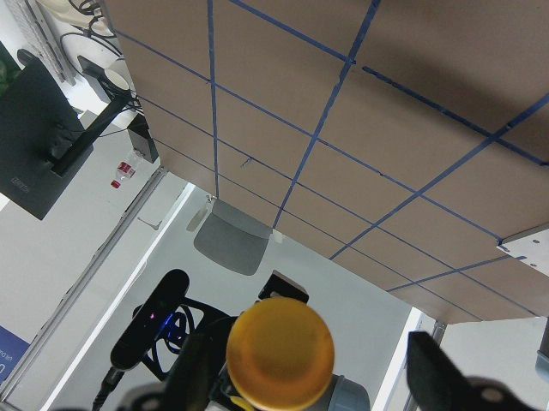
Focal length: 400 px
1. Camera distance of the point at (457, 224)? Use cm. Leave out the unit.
83.1
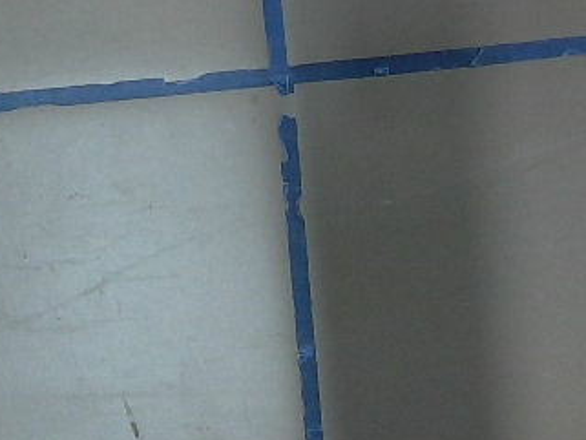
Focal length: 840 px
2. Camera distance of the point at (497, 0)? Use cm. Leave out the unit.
42.8
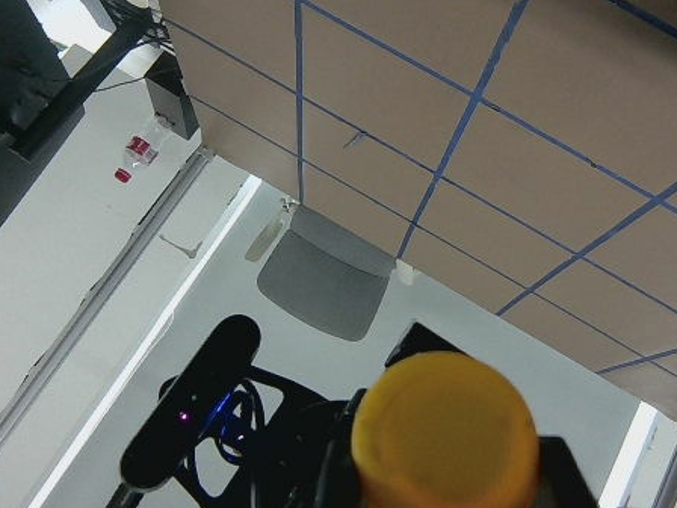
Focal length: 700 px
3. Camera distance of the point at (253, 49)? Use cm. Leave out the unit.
98.9
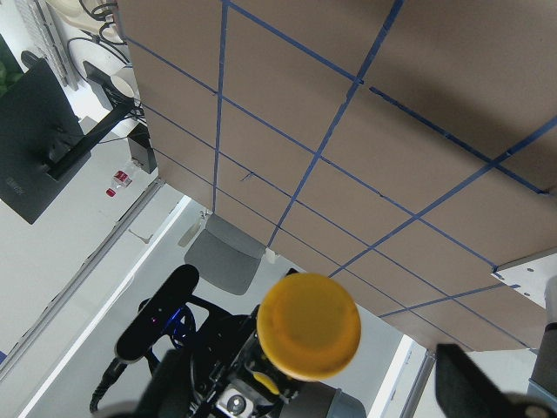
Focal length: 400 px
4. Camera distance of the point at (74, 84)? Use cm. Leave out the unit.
132.4
